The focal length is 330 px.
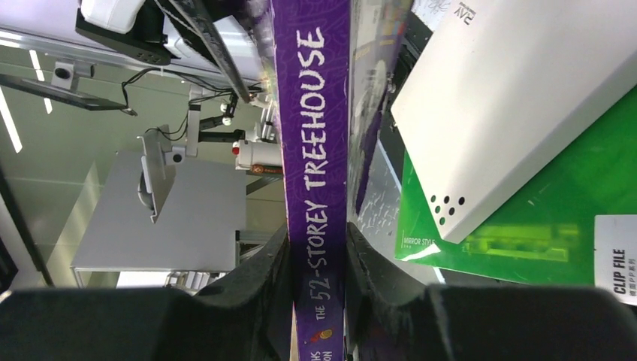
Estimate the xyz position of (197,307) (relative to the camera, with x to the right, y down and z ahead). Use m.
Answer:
(-0.012, 0.012, 0.032)

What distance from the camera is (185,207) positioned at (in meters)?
2.427

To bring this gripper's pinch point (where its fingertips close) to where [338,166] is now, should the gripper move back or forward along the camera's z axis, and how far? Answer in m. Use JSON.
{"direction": "back", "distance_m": 0.049}

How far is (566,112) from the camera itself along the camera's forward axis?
0.221m

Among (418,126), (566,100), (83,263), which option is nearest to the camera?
(566,100)

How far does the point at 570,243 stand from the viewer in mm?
225

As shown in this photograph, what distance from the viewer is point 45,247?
3.571 meters

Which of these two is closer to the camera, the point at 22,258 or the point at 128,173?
the point at 128,173

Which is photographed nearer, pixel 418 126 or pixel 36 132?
pixel 418 126

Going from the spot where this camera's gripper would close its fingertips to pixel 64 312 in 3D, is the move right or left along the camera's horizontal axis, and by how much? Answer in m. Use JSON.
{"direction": "left", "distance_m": 0.025}

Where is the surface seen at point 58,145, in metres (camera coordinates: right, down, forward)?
(-2.565, -0.377, 3.136)

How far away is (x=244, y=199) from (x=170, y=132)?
1.799 m

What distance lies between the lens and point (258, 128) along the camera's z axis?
153.6 cm

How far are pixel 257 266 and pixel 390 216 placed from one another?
390mm

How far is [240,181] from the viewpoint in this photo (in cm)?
283.1

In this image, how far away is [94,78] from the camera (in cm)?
79.8

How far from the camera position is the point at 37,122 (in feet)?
9.796

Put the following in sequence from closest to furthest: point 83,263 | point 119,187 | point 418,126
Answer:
1. point 418,126
2. point 83,263
3. point 119,187

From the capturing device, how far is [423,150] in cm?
37.5

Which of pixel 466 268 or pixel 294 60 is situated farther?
pixel 466 268

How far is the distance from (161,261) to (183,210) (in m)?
0.429

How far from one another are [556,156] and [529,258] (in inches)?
3.18

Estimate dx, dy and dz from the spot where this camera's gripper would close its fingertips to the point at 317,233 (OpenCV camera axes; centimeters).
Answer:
(-0.1, -0.1, -3.7)

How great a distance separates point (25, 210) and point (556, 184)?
4.484 m

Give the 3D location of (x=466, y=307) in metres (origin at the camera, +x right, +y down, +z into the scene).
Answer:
(0.014, 0.012, 0.032)

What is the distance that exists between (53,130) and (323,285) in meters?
3.970

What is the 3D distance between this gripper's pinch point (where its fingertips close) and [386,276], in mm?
74
